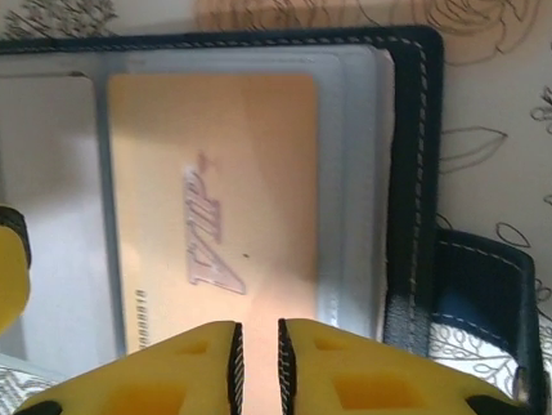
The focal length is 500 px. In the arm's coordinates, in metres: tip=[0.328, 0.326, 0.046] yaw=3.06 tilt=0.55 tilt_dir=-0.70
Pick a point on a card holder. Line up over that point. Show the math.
Card holder: at (411, 164)
Where the gripper would land: (302, 299)
Offset right in the image ≈ 0.023 m
Offset up in the image ≈ 0.031 m
Image right, in the arm's axes = (cos(yaw), sin(yaw)) = (cos(3.06), sin(3.06)) = (-0.997, 0.082)
Image up, in the arm's axes = (-sin(yaw), cos(yaw)) = (-0.082, -0.997)
Move = offset right · image right + offset up · image up = 0.023 · (-0.997, 0.082) + 0.031 · (-0.082, -0.997) = (-0.025, -0.029) m
Target = tip + move = (0.328, 0.326) + (-0.025, -0.029) = (0.303, 0.297) m
Length of the move = √((-0.025)² + (-0.029)²) = 0.038 m
Lined up already (within 0.02 m)? 0.038 ≥ 0.02, so no
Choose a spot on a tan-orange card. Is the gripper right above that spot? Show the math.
Tan-orange card: at (214, 228)
Where the gripper would land: (302, 299)
Offset right in the image ≈ -0.021 m
Offset up in the image ≈ 0.014 m
Image right, in the arm's axes = (cos(yaw), sin(yaw)) = (cos(3.06), sin(3.06)) = (-0.997, 0.082)
Image up, in the arm's axes = (-sin(yaw), cos(yaw)) = (-0.082, -0.997)
Move = offset right · image right + offset up · image up = -0.021 · (-0.997, 0.082) + 0.014 · (-0.082, -0.997) = (0.020, -0.016) m
Target = tip + move = (0.328, 0.326) + (0.020, -0.016) = (0.348, 0.310) m
Length of the move = √(0.020² + (-0.016)²) = 0.026 m
Lined up (within 0.02 m)? 0.026 ≥ 0.02, so no
